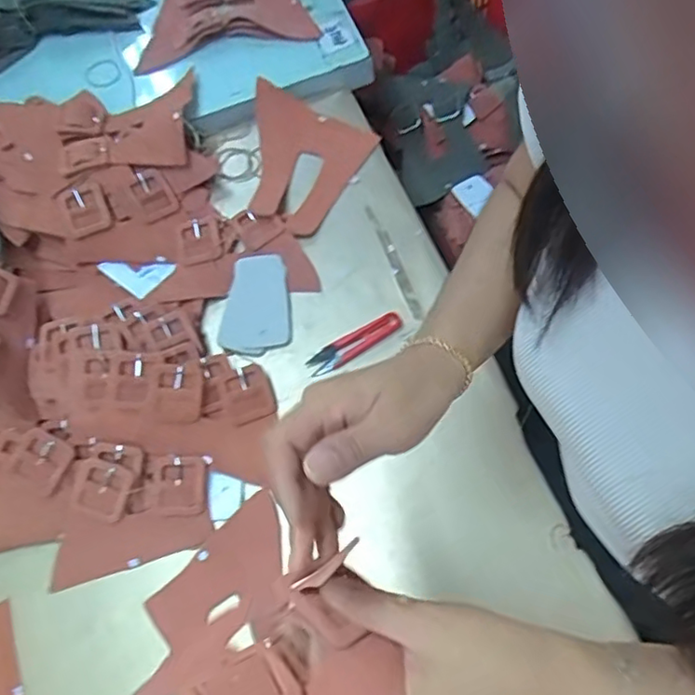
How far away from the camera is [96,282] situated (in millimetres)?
646

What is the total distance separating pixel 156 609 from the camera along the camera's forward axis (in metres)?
0.530

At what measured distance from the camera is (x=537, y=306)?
329 mm

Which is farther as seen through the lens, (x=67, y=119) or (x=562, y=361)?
(x=67, y=119)

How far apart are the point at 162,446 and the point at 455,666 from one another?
1.175 feet

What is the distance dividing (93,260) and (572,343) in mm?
523

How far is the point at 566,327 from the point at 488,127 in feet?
2.325

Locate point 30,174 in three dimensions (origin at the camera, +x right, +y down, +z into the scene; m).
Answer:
(-0.347, -0.189, 0.666)

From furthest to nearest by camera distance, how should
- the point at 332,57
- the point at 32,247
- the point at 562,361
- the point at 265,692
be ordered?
the point at 332,57 → the point at 32,247 → the point at 562,361 → the point at 265,692

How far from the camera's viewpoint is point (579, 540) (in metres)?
0.489

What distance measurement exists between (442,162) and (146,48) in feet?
1.433

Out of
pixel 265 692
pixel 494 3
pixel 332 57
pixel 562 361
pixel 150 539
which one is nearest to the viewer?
pixel 265 692

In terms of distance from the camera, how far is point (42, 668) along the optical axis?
0.519 m

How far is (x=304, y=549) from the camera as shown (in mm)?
307

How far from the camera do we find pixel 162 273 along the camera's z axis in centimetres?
64.9

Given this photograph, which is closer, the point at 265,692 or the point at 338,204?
the point at 265,692

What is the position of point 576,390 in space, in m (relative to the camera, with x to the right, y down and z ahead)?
(0.120, 0.023, 0.321)

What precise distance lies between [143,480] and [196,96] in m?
0.451

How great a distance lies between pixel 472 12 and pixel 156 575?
1.069 meters

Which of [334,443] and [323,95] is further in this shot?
[323,95]

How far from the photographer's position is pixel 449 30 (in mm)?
1127

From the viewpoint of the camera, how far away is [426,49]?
1.160m

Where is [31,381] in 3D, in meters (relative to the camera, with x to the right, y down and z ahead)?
(-0.303, 0.033, 0.584)
